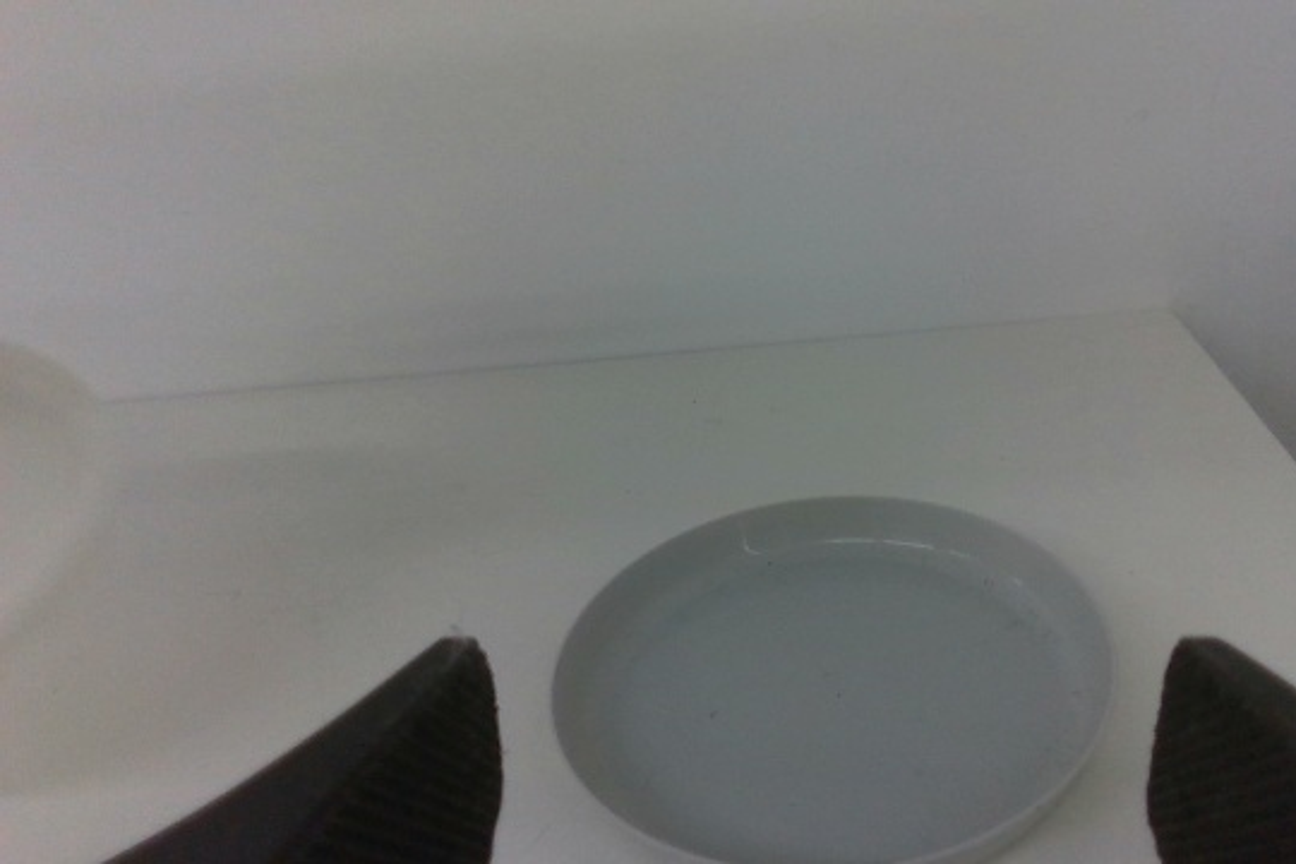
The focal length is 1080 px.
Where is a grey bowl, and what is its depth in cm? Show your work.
Location: (834, 668)
Endpoints: (555, 680), (1110, 680)
Span in the image = 1110 - 555 = 555 px
Real span ≈ 18.2 cm
Distance from the camera = focal length · real span / span in the image = 1080 · 18.2 / 555 = 35.4 cm
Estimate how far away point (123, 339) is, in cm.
65.4
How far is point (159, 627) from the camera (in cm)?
43.9
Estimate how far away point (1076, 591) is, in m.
0.384
